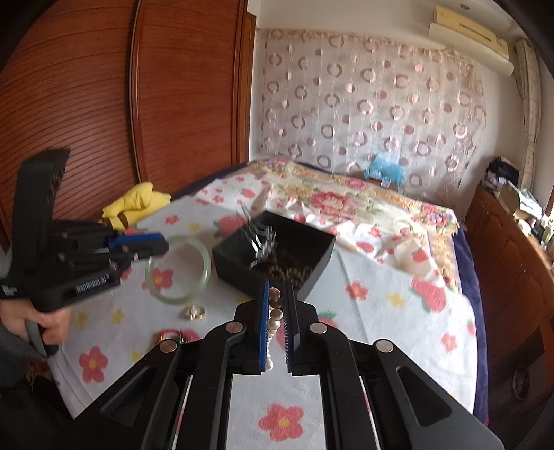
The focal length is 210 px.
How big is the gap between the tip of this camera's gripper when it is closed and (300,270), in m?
0.172

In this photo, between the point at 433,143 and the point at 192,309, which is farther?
the point at 433,143

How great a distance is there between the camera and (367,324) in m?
0.248

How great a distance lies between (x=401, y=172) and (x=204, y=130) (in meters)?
1.696

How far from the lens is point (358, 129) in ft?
5.728

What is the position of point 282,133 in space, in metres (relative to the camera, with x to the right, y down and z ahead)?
(0.070, -1.075, 2.126)

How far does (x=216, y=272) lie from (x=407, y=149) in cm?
203.5

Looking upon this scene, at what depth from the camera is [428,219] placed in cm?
103.6

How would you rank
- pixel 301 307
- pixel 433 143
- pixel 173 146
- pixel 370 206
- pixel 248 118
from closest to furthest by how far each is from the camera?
pixel 301 307 → pixel 173 146 → pixel 370 206 → pixel 433 143 → pixel 248 118

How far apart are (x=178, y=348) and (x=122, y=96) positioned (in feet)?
3.304

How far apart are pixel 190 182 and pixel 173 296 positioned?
99.7 cm

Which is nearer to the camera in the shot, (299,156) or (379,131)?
(379,131)

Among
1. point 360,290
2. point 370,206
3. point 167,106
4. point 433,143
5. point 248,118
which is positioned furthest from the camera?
point 248,118

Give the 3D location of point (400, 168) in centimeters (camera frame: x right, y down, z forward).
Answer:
(116.6, -61.1, 170.1)

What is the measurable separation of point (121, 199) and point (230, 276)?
561mm

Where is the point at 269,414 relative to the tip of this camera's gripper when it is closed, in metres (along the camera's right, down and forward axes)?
(-0.007, 0.146, 0.027)

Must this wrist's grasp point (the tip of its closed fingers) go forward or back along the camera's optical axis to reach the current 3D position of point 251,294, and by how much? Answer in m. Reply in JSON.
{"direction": "forward", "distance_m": 0.146}

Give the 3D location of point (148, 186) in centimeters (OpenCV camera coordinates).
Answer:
(-44.8, -16.6, 64.2)

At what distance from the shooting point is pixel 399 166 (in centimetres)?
171.3

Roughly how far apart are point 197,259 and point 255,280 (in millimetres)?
136

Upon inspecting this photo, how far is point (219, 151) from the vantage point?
1.242 m

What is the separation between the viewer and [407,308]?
264 millimetres

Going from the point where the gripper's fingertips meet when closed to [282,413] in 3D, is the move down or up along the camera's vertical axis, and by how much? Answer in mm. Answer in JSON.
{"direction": "down", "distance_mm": 145}

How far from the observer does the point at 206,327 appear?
0.238 meters

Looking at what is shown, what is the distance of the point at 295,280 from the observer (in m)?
0.282

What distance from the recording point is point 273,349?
8.71 inches

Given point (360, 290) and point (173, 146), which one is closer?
point (360, 290)
